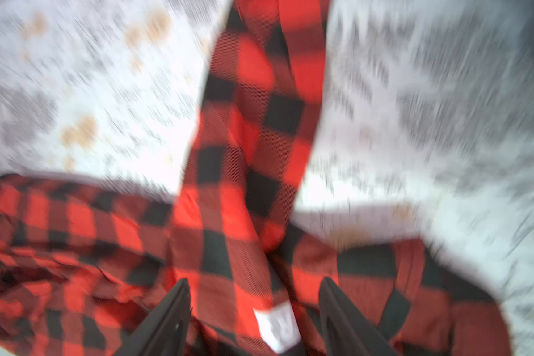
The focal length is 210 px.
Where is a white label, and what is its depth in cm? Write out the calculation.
Pixel: (277, 325)
Endpoints: (260, 333), (296, 323)
Apparent size = sqrt((296 - 260)^2 + (333 - 323)^2) = 37 px
Real size ≈ 3.0 cm
Distance from the camera = focal length * real size / apparent size = 210 * 3.0 / 37 = 17.0 cm
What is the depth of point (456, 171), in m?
0.164
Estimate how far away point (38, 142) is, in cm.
34.7
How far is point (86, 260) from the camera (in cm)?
26.3
